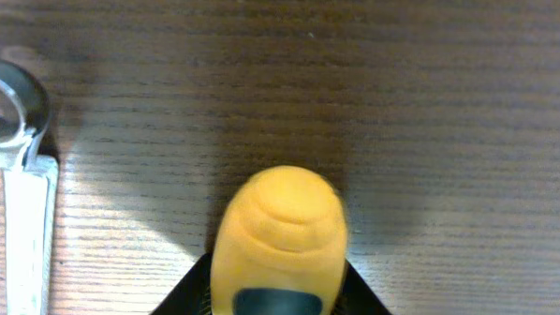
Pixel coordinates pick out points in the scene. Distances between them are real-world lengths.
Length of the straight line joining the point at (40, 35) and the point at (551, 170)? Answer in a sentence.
A straight line from the point at (40, 35) to the point at (551, 170) would be 12.7cm long.

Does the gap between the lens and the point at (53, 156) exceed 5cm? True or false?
true

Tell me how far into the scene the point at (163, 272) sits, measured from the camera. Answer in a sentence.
The point at (163, 272) has a depth from the camera of 10.2cm.

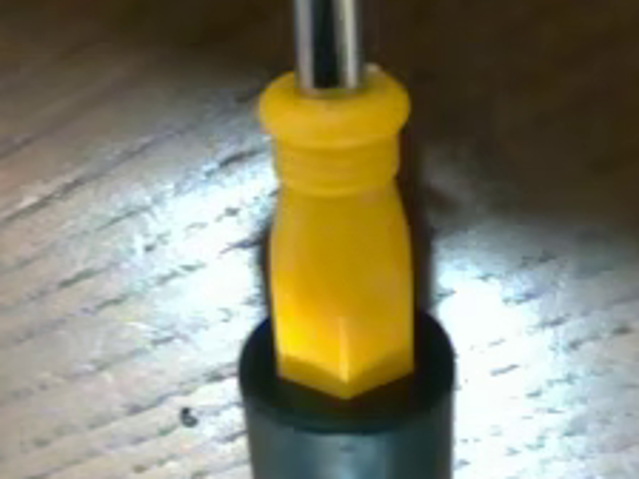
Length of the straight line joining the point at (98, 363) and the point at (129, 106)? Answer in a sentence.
A straight line from the point at (98, 363) to the point at (129, 106) would be 2.8cm long.

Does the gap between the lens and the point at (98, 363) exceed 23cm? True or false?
false

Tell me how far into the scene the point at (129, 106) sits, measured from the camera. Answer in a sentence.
The point at (129, 106) has a depth from the camera of 7.7cm.

